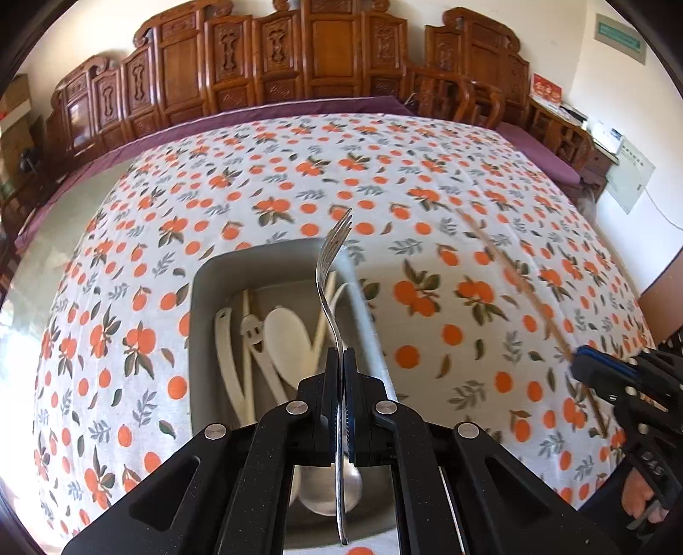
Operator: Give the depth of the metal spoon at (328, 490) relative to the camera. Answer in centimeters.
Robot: 13.9 centimetres.
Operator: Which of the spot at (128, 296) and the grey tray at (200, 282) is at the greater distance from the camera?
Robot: The spot at (128, 296).
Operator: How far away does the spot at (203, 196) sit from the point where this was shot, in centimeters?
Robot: 32.7 centimetres.
